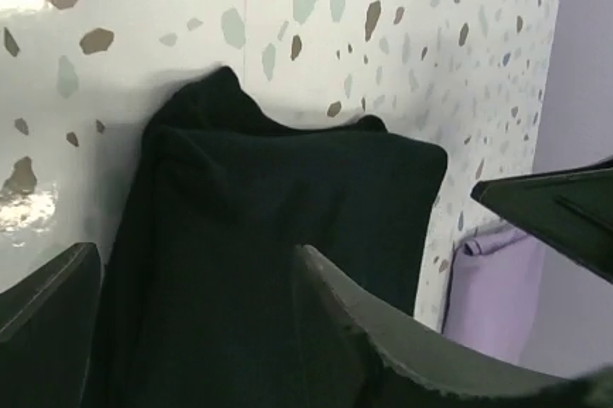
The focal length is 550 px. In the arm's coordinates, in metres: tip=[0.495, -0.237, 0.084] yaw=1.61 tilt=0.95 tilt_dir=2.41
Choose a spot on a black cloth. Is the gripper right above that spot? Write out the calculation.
Black cloth: pixel (197, 401)
Where the gripper would land: (63, 200)
Error right in the image ≈ 0.044 m
Error up in the image ≈ -0.093 m
Image right, in the arm's axes = (cos(yaw), sin(yaw)) = (cos(1.61), sin(1.61)) = (-0.039, 0.999)
Image up, in the arm's axes = (-sin(yaw), cos(yaw)) = (-0.999, -0.039)
Move = error right × image right + error up × image up = 0.044 × (-0.039, 0.999) + (-0.093) × (-0.999, -0.039) = (0.091, 0.048) m
Goal = tip + move = (0.495, -0.237) + (0.091, 0.048) = (0.586, -0.189) m
Distance to move = √(0.091² + 0.048²) = 0.103 m
Lined up (within 0.02 m)? 0.103 ≥ 0.02, so no
